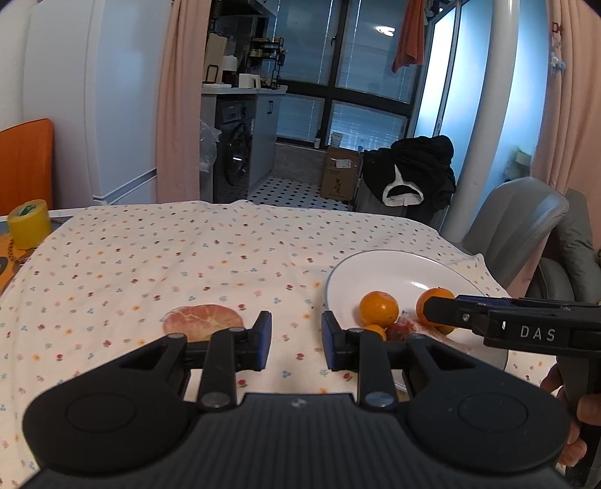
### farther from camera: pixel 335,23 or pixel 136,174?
Pixel 335,23

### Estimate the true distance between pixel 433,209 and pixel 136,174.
Roughly 122.5 centimeters

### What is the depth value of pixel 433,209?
Roughly 110.3 centimeters

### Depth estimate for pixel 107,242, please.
Roughly 32.2 centimeters

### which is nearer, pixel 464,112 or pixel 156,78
Pixel 156,78

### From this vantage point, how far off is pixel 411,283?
Roughly 32.2 centimeters

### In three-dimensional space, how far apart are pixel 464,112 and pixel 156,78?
Roughly 152.3 centimeters

